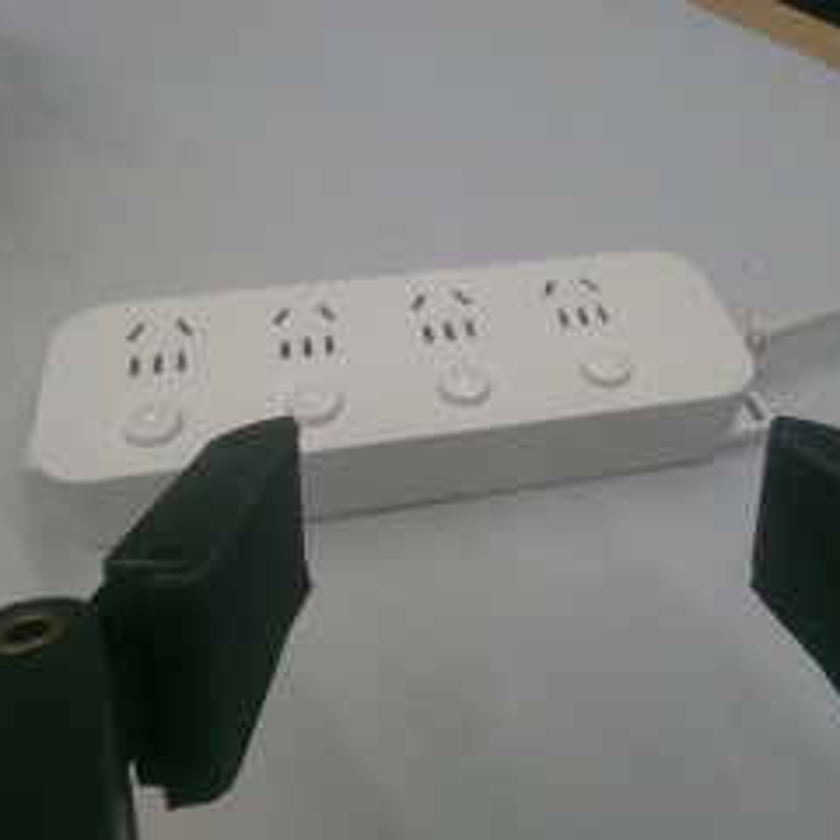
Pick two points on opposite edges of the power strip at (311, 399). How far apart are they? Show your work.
Physical size ~ 20.0 cm
Opposite edges: (32, 432), (745, 350)
Size in the image = sqrt((745 - 32)**2 + (432 - 350)**2) = 718 px
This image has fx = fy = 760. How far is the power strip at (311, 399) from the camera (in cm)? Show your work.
Depth = focal length * physical size / size in the image = 760 * 20.0 / 718 = 21.2 cm
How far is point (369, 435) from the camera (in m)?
0.20
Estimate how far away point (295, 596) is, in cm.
9.5
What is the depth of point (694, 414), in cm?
21.8
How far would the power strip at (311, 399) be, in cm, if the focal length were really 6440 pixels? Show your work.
Depth = focal length * physical size / size in the image = 6440 * 20.0 / 718 = 179.4 cm
